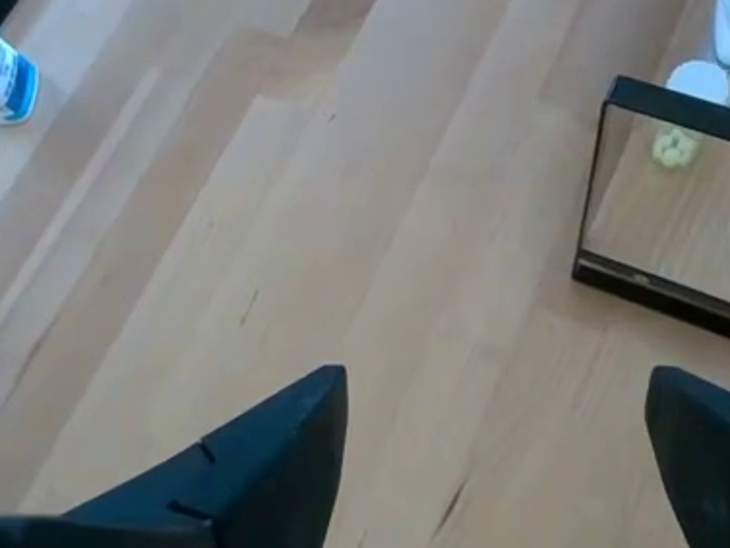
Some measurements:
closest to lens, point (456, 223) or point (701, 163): point (701, 163)
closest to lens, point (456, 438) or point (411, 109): point (456, 438)
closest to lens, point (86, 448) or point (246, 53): point (86, 448)
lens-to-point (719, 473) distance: 7.5 cm
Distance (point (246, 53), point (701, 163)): 32.5 cm
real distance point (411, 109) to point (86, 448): 29.8 cm
